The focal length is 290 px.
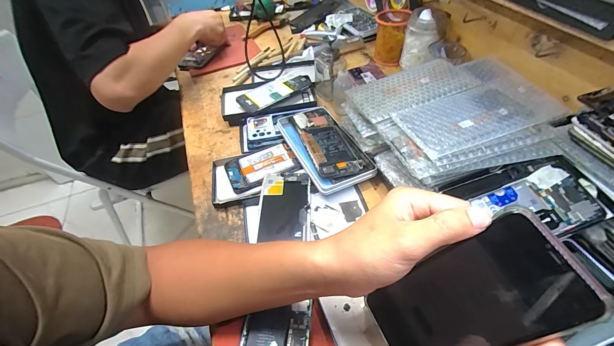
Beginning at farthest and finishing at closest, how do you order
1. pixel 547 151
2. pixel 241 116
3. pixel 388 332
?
pixel 241 116, pixel 547 151, pixel 388 332

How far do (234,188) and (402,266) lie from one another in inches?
11.90

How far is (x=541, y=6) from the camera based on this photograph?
354 millimetres

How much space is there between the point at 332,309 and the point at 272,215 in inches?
5.82

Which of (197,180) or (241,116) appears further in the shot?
(241,116)

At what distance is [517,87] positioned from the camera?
452 mm

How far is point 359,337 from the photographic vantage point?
0.31m

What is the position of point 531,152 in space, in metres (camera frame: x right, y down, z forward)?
(0.271, -0.024, 0.348)

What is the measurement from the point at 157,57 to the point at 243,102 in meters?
0.17

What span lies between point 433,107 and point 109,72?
50.1cm

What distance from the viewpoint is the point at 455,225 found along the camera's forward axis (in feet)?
0.64

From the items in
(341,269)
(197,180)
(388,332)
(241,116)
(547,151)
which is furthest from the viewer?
(241,116)

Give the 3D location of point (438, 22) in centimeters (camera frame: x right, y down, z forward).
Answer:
(26.6, -30.3, 57.9)

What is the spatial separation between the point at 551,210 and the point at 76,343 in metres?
0.51

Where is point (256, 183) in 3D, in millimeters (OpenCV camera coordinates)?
(-79, 16, 449)

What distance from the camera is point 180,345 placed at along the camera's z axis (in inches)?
18.87

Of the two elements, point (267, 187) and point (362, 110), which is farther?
point (267, 187)

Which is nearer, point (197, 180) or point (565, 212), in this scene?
point (565, 212)

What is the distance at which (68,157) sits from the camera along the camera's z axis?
0.66m

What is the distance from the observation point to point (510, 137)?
0.34 m

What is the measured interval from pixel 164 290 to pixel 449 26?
65.3 centimetres

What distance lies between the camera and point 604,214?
31.7cm

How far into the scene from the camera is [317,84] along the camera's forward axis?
0.63 meters
